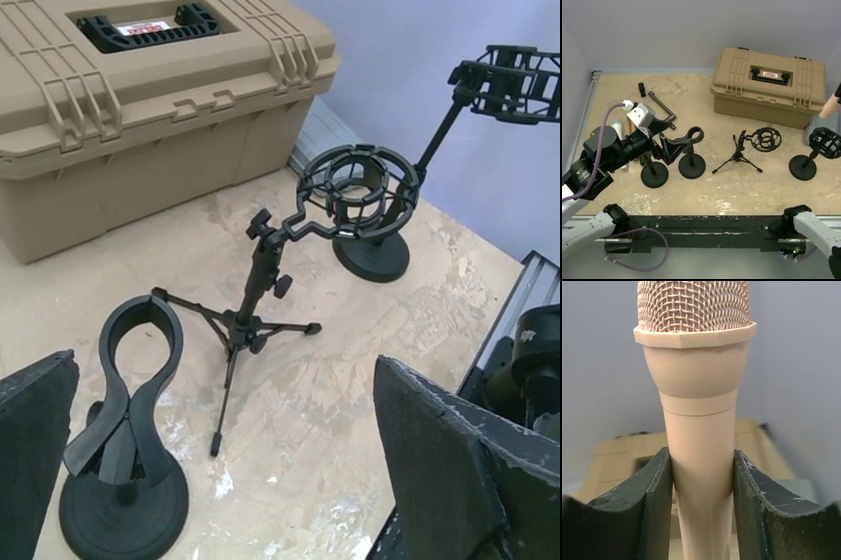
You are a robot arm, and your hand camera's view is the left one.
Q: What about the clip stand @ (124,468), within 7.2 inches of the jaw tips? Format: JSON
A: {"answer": true}
